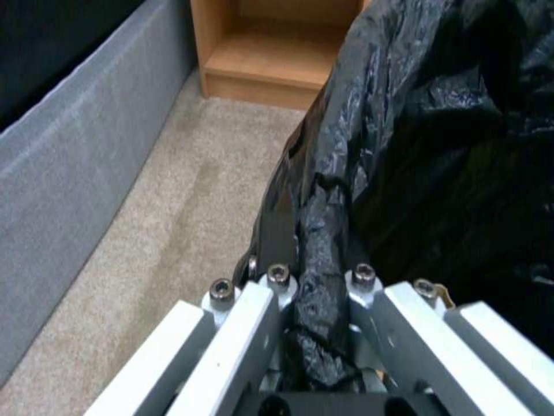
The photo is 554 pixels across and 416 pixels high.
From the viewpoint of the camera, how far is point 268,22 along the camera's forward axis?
0.89 meters

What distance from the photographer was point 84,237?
0.47 meters

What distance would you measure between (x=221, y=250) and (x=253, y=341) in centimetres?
43.4

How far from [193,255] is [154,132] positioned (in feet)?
0.91

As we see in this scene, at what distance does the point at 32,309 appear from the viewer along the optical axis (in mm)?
393

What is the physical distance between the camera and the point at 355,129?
0.12m

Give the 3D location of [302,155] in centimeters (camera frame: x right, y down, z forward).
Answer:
(1.3, -1.9, 14.1)

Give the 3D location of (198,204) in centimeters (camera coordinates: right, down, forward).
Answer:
(-15.4, -0.4, 55.7)

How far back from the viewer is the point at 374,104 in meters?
0.13

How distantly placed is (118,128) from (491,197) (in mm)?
559

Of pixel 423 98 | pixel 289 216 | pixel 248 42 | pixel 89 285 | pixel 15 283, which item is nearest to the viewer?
pixel 289 216

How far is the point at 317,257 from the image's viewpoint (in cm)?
10.0

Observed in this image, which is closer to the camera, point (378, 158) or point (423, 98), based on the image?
point (378, 158)

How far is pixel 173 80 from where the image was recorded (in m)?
0.73

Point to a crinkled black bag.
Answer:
(415, 145)

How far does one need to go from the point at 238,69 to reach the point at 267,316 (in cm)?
70.4

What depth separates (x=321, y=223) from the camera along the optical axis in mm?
107

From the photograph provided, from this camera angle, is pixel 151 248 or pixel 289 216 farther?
pixel 151 248
